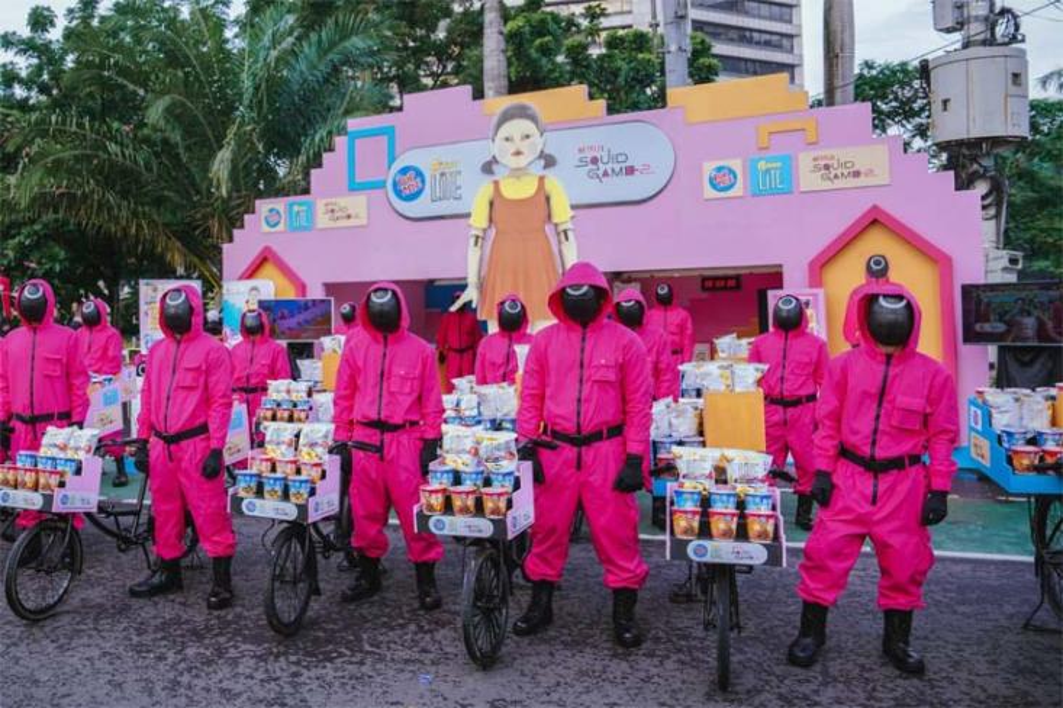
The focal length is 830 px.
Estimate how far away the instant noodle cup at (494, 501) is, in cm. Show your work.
Opposite edges: (495, 488), (495, 519)
True size ≈ 15.9 cm
Apparent size = 519 - 488 = 31 px
Depth = focal length × true size / apparent size = 830 × 15.9 / 31 = 425.7 cm
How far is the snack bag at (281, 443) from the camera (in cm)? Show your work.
Opposite edges: (282, 422), (282, 459)
True size ≈ 22.7 cm
Apparent size = 459 - 422 = 37 px
Depth = focal length × true size / apparent size = 830 × 22.7 / 37 = 509.2 cm
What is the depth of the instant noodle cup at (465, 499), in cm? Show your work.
Opposite edges: (463, 486), (463, 516)
True size ≈ 15.4 cm
Apparent size = 516 - 486 = 30 px
Depth = focal length × true size / apparent size = 830 × 15.4 / 30 = 426.1 cm
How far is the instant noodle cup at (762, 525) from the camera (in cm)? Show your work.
Opposite edges: (760, 512), (760, 543)
True size ≈ 14.7 cm
Apparent size = 543 - 512 = 31 px
Depth = focal length × true size / apparent size = 830 × 14.7 / 31 = 393.6 cm
